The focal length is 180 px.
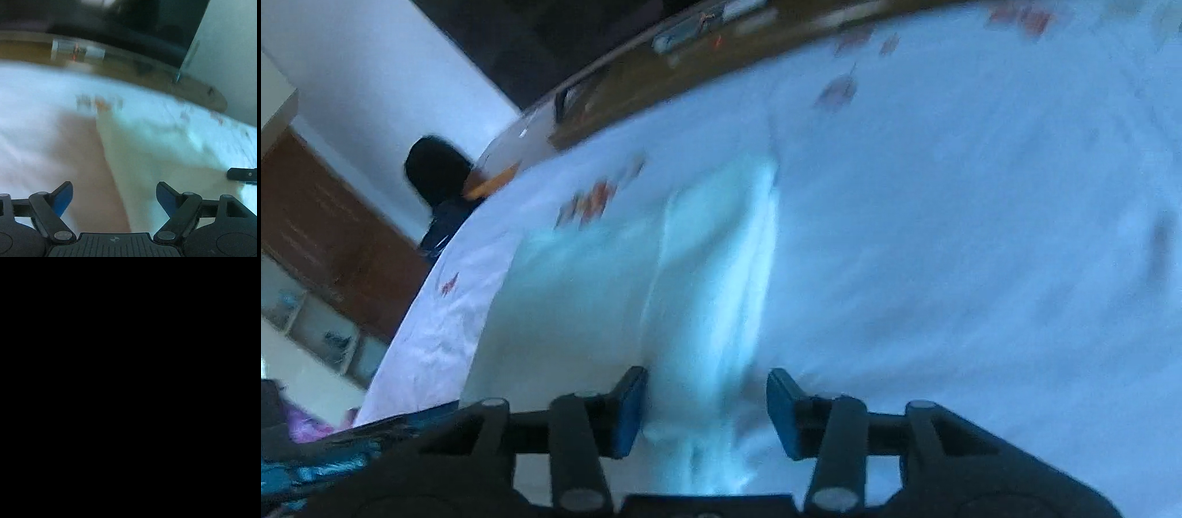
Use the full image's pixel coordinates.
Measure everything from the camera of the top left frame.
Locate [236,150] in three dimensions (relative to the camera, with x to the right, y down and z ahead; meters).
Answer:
(0.287, 0.052, 0.399)

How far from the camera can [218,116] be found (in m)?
0.548

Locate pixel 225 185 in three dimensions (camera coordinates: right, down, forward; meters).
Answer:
(0.179, 0.098, 0.269)

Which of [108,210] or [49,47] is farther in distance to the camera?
[49,47]

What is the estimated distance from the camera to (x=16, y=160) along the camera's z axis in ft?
0.564

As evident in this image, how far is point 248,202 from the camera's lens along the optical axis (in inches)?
10.11

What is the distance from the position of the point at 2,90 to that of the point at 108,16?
0.631 m

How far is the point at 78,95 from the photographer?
0.328 meters

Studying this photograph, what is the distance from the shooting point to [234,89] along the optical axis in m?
1.249

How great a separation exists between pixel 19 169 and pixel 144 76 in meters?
0.778

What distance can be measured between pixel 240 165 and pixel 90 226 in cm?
36.0

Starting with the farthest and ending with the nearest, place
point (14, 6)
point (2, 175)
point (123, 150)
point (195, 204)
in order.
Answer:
1. point (14, 6)
2. point (123, 150)
3. point (2, 175)
4. point (195, 204)

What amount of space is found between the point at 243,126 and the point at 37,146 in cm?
71.1

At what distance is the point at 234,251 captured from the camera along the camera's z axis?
4.2 cm

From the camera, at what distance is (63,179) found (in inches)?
7.09

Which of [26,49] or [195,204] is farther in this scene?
[26,49]

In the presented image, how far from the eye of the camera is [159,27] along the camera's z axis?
0.739 metres
